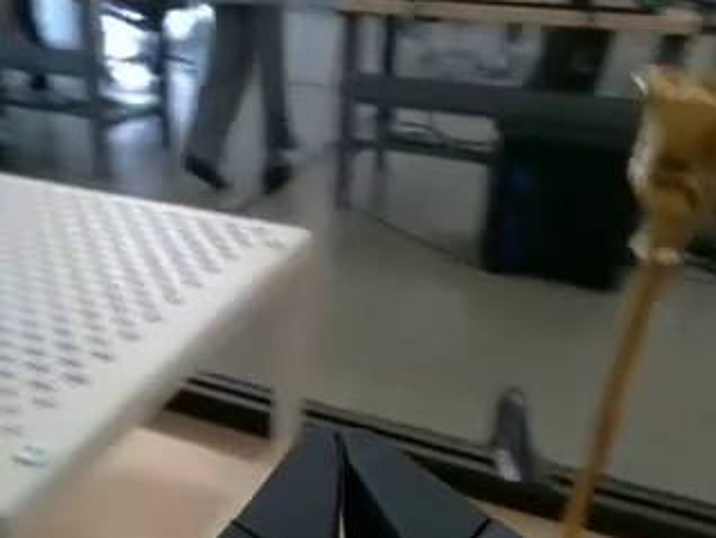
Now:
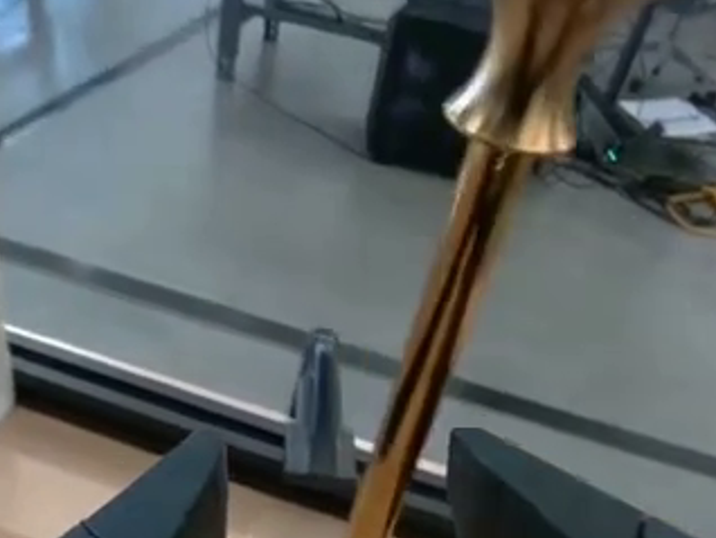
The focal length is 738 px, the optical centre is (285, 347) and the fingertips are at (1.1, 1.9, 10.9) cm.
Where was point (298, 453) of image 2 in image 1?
[507, 469]
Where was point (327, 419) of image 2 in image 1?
[527, 445]
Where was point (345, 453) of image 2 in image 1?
[543, 467]
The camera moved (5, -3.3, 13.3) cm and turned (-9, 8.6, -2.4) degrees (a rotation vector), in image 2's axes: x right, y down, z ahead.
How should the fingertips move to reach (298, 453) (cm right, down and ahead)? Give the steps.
Match in image 1: (507, 469)
Lens distortion: small
Corrected for the turn = (507, 469) rotated by (9, -8.6, 2.4) degrees = (386, 356)
Disparity in y = 356 - 453 = -97 px
Pixels from centre = 356 - 347 = 9 px
Depth = (focal length * move down - pixels from centre * move ahead) / disparity = (738 * (-3.3) - 9 * 13.3) / (-97) = (-2435.4 - 119.7) / (-97) = -2555.1 / (-97) = 26.3 cm
Right of the camera = (x - centre x) * depth / focal length = (298 - 285) * 26.3 / 738 = 0.5 cm
Down from the camera = (y - centre y) * depth / focal length = (453 - 347) * 26.3 / 738 = 3.8 cm
Offset = (right, down, depth) - fingertips = (0.5, 3.8, 26.3) - (1.1, 1.9, 10.9) = (-0.6, 1.9, 15.4) cm
Between the fingers? no
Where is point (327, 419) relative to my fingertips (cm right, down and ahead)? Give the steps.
Match in image 1: (527, 445)
Lens distortion: small
Corrected for the turn = (527, 445) rotated by (9, -8.6, 2.4) degrees = (406, 334)
Disparity in y = 334 - 419 = -85 px
Pixels from centre = 334 - 347 = -13 px
Depth = (focal length * move down - pixels from centre * move ahead) / disparity = (738 * (-3.3) - (-13) * 13.3) / (-85) = (-2435.4 - (-172.9)) / (-85) = -2262.5 / (-85) = 26.6 cm
Right of the camera = (x - centre x) * depth / focal length = (327 - 285) * 26.6 / 738 = 1.5 cm
Down from the camera = (y - centre y) * depth / focal length = (419 - 347) * 26.6 / 738 = 2.6 cm
Offset = (right, down, depth) - fingertips = (1.5, 2.6, 26.6) - (1.1, 1.9, 10.9) = (0.4, 0.7, 15.7) cm
Between the fingers? no
